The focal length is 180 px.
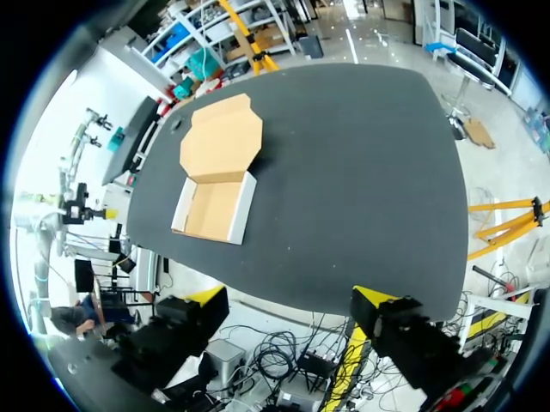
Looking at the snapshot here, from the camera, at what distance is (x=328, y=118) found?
1.189 feet

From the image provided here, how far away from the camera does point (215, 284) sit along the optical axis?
1235 millimetres

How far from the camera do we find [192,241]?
0.409 metres

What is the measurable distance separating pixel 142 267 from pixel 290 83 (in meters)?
1.858

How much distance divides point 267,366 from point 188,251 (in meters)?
0.939

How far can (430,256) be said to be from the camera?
233mm

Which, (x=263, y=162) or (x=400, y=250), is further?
(x=263, y=162)

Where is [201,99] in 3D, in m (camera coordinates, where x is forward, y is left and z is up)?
(0.619, 0.394, 0.551)

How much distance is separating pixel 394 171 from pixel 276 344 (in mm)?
1049

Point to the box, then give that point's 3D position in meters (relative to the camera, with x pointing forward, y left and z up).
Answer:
[215,210], at (0.398, 0.169, 0.022)

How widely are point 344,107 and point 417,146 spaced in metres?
0.194

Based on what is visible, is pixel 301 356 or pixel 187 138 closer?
pixel 187 138

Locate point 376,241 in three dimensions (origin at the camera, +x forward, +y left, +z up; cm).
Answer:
(27.4, -14.9, -3.6)

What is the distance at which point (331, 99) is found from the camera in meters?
0.375

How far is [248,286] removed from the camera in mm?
331

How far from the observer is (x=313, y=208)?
0.324m

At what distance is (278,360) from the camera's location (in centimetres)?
83.2
